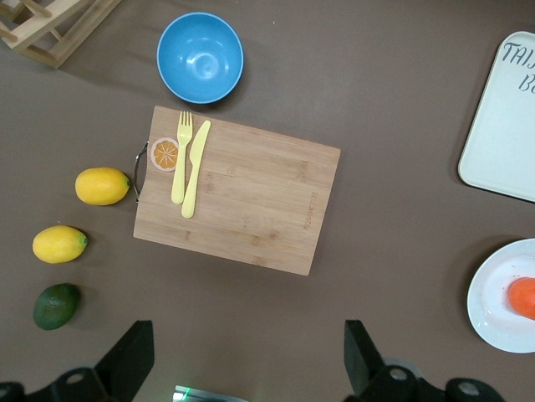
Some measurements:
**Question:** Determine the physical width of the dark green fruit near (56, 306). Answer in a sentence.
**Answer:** In reality, the dark green fruit near (56, 306) is 6.5 cm wide.

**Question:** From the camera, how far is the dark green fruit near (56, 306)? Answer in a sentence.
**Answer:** The z-distance from the camera to the dark green fruit near (56, 306) is 56.2 cm.

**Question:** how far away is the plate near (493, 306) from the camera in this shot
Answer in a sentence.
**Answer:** Judging by eye, the plate near (493, 306) is 61.4 cm from the camera.

